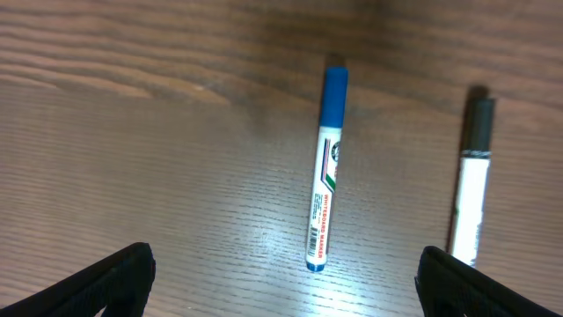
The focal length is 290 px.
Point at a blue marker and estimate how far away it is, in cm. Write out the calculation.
Location: (337, 73)
Opposite edges: (314, 271), (338, 67)
Apparent size = sqrt((338 - 314)**2 + (271 - 67)**2) = 205 px
True size ~ 13.8 cm
Distance = focal length * true size / apparent size = 290 * 13.8 / 205 = 19.5 cm
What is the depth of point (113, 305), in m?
0.079
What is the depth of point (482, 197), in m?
0.181
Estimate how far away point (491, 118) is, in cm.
17.6
